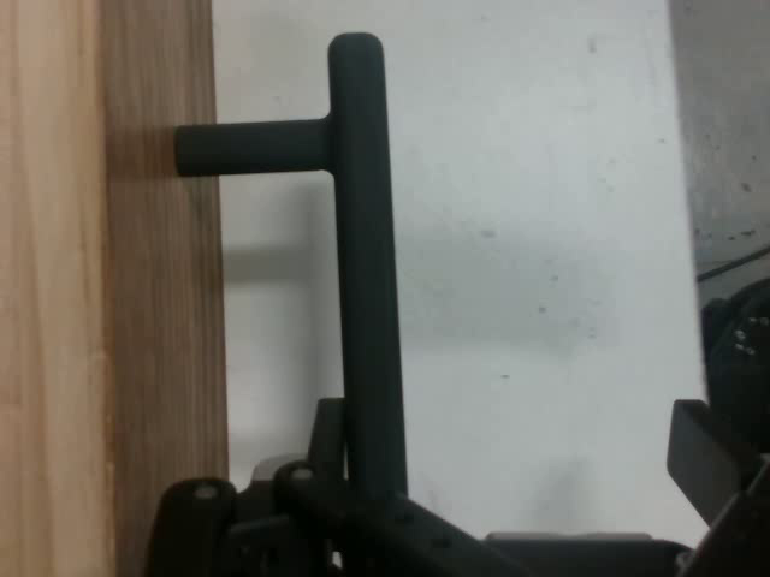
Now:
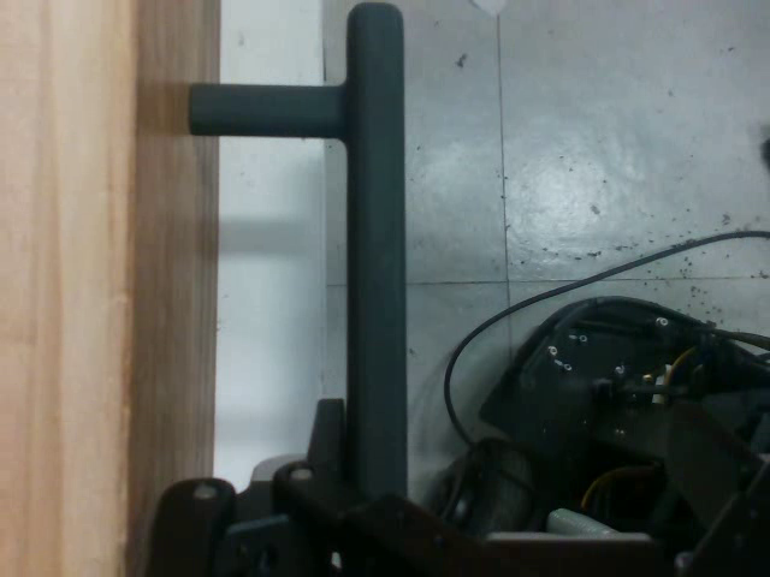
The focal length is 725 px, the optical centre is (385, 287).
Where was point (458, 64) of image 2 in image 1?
[594, 48]
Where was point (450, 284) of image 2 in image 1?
hidden
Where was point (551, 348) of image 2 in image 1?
[738, 331]
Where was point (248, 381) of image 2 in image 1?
[627, 383]
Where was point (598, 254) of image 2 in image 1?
[752, 232]
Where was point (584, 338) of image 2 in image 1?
[764, 320]
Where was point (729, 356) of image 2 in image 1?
out of view
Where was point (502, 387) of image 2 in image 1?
hidden
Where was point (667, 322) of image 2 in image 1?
out of view
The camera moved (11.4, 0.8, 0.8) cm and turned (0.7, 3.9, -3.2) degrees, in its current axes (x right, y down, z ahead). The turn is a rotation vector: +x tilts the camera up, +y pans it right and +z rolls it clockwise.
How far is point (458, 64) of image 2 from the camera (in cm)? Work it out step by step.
In image 1: (594, 48)
Lens distortion: small
With the camera's turn undone = (594, 48) rotated by (-0.7, -3.9, 3.2) degrees = (553, 72)
Shift in x = 553 - 458 = 95 px
Pixels from centre = 553 - 385 = 168 px
Depth = (focal length * move right - pixels from centre * move ahead) / shift = (725 * 11.4 - 168 * 0.8) / 95 = (8265 - 134.4) / 95 = 8130.6 / 95 = 85.6 cm
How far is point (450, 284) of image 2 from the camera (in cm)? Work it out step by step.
In image 1: hidden, so can't triangulate
Depth ≈ 84.3 cm
